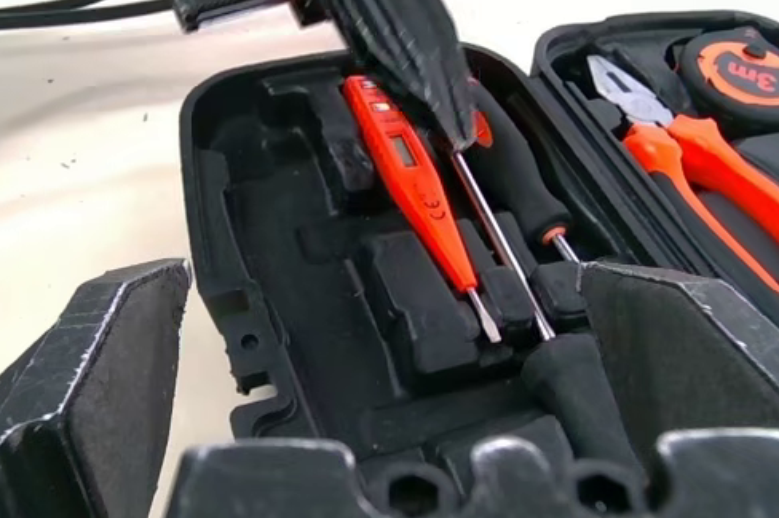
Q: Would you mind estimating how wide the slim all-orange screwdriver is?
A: 1.6 centimetres
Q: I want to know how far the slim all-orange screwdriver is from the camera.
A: 21.7 centimetres
